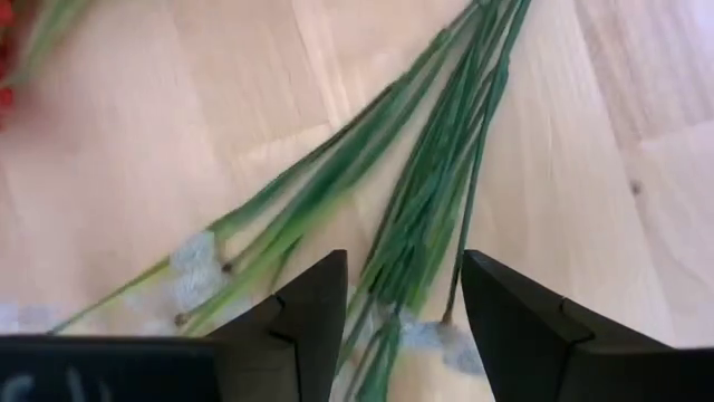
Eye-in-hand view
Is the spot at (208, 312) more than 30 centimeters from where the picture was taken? no
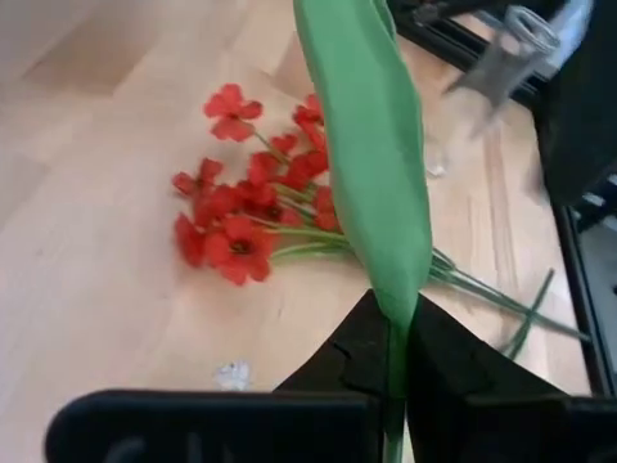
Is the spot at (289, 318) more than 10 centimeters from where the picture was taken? yes
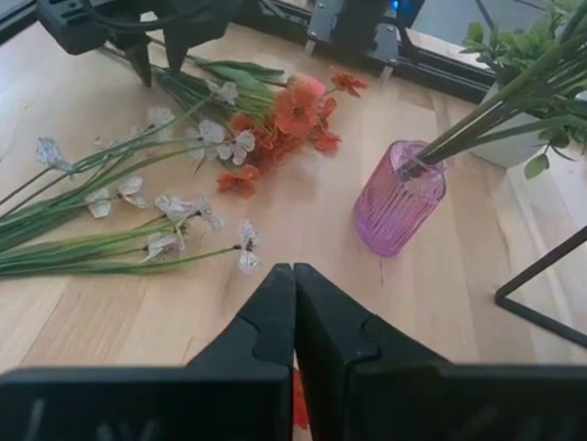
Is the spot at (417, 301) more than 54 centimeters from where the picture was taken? no
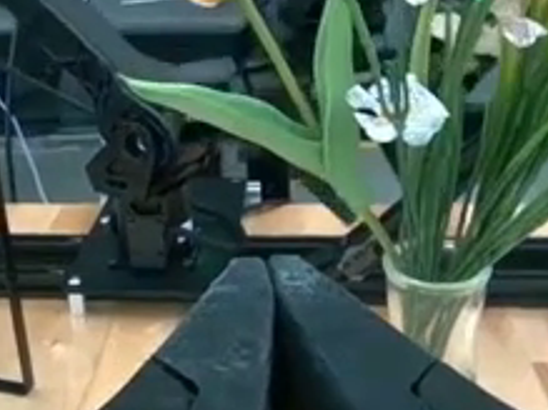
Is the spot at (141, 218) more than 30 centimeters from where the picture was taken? yes
